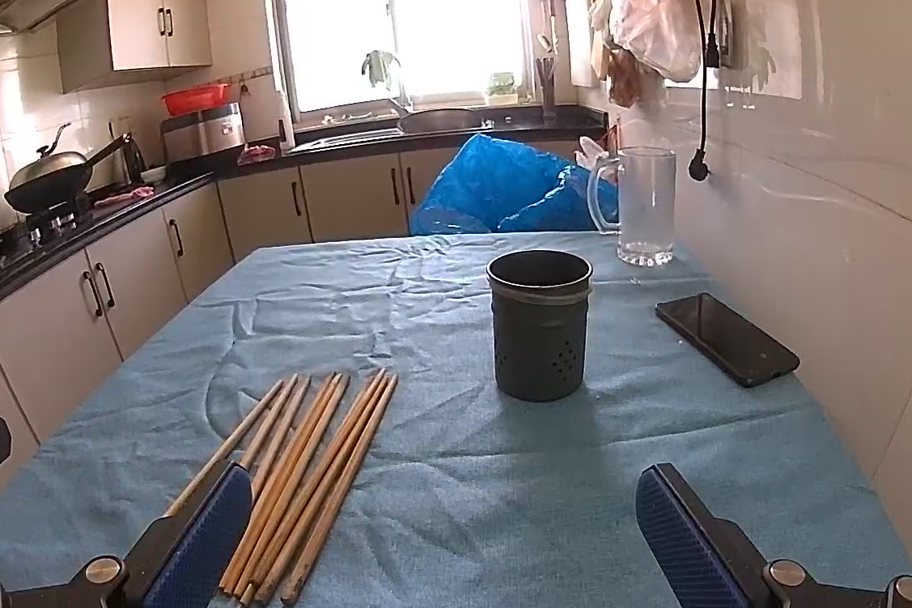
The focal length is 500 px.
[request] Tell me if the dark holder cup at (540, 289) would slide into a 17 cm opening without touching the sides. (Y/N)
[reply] Y
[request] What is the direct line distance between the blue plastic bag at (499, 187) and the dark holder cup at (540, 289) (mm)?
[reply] 715 mm
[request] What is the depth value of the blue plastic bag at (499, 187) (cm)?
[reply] 100.6 cm
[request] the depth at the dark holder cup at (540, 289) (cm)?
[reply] 34.4 cm
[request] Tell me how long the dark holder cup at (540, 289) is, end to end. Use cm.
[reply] 12.5 cm
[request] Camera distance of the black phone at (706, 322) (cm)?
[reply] 45.7 cm
